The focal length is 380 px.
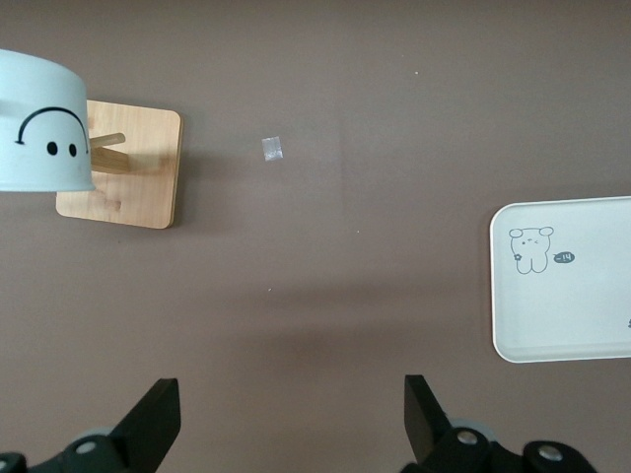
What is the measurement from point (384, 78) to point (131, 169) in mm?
363

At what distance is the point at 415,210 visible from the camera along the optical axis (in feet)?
1.705

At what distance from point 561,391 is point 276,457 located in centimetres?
41.5

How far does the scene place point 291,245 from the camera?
52.7 centimetres

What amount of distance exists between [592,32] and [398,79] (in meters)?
0.258

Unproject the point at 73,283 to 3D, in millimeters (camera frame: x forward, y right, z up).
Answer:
(540, -349, -61)

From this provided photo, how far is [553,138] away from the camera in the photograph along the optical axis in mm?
508

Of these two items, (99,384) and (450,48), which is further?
(99,384)

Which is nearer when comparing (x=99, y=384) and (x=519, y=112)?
(x=519, y=112)

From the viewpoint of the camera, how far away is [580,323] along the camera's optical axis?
0.521 metres

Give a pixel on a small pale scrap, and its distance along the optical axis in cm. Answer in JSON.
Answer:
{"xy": [272, 149], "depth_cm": 51.9}

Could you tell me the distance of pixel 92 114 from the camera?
1.686ft

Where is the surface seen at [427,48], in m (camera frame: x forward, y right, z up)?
(0.504, 0.144, 0.255)

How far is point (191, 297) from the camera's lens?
0.536 metres

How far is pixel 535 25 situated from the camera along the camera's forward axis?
0.498 m

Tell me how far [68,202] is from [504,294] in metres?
0.614

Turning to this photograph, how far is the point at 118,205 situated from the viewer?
0.523 metres
